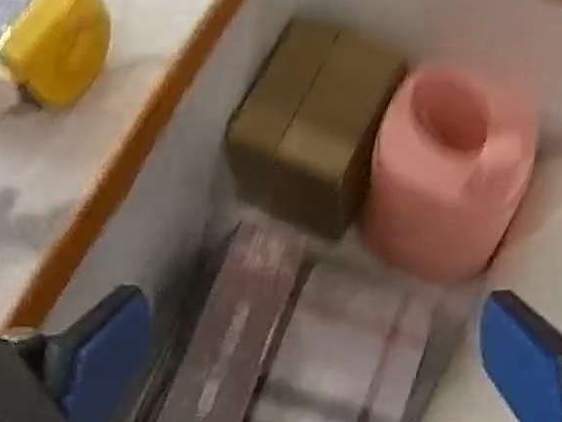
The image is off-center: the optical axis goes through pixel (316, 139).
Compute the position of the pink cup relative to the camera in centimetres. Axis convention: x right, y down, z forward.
(4.2, 1.4, 23.0)
